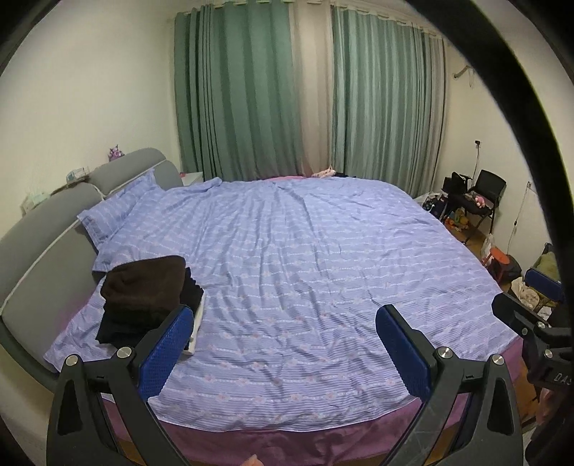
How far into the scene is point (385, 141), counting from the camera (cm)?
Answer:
Roughly 225.8 centimeters from the viewpoint.
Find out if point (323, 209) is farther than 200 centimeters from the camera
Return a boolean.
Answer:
False
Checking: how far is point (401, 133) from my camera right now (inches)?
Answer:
Depth: 86.6 inches.
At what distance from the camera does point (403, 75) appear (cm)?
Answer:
Looks like 177.5 centimeters.
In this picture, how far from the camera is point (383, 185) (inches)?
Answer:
It's about 65.3 inches away.
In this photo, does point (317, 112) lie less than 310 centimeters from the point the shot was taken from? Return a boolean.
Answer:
True
